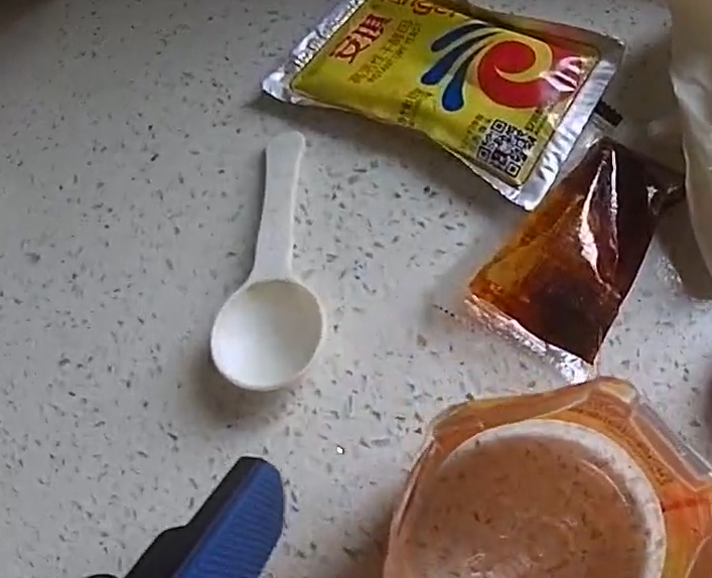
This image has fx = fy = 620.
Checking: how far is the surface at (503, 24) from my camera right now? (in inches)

7.2 inches.

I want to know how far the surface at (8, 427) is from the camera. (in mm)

171 millimeters.

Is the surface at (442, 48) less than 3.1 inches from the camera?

No.

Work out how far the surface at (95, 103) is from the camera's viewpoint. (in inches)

8.4 inches.

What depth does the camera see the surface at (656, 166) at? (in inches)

6.1 inches.

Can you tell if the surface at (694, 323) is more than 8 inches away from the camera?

No.

